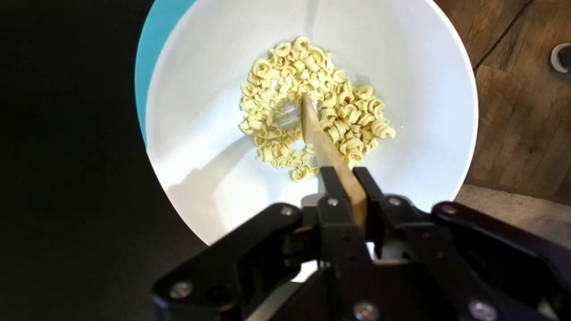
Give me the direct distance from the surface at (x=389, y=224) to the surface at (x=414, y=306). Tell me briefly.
About 37 millimeters, straight-line.
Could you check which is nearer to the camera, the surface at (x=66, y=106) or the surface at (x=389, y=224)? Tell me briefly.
The surface at (x=389, y=224) is closer to the camera.
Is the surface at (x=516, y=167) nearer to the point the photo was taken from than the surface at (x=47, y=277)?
no
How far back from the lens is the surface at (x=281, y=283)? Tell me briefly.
I'd estimate 119 millimeters.
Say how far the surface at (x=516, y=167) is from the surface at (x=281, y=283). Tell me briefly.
The distance is about 1645 millimeters.
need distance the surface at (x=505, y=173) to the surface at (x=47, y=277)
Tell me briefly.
My estimate is 1611 millimeters.
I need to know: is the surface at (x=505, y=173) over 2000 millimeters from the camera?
no
